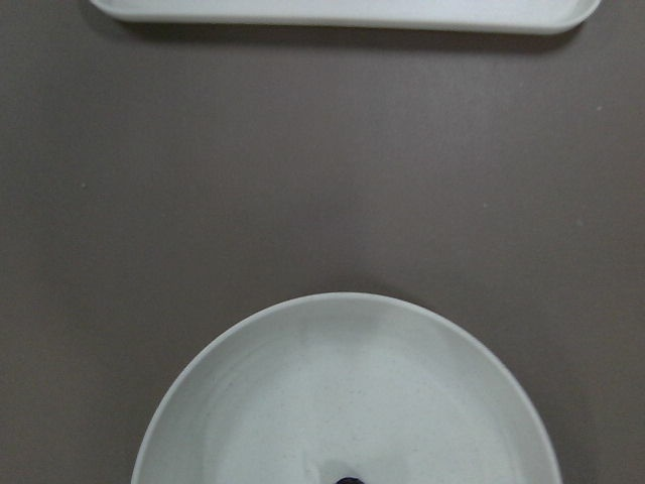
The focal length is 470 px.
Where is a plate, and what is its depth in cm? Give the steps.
Location: (328, 388)
Edge pixels: (170, 388), (521, 388)
Apparent size = 521 - 170 = 351 px
Physical size ≈ 16.1 cm
Distance from the camera = focal length * physical size / apparent size = 470 * 16.1 / 351 = 21.6 cm
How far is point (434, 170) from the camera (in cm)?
26.2
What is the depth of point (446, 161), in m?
0.26
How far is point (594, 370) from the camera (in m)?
0.24
